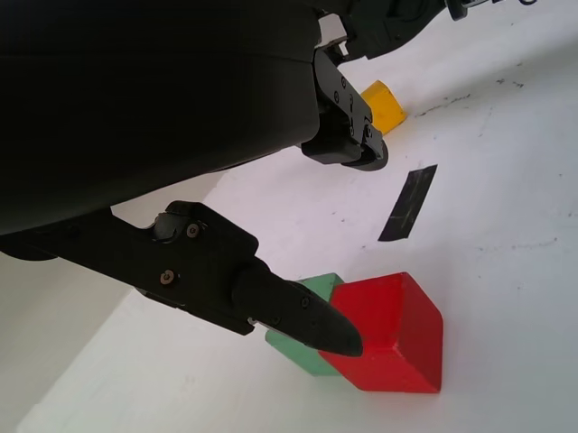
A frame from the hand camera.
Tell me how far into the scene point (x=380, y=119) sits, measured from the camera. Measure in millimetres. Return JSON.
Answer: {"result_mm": 396}
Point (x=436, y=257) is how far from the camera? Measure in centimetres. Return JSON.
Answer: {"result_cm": 24.3}
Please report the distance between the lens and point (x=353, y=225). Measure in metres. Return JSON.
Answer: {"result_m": 0.321}
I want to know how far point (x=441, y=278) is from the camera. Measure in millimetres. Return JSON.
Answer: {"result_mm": 229}
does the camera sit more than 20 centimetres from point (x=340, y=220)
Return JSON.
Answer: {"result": true}
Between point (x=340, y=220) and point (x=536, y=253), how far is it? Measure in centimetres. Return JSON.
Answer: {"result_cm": 16.5}
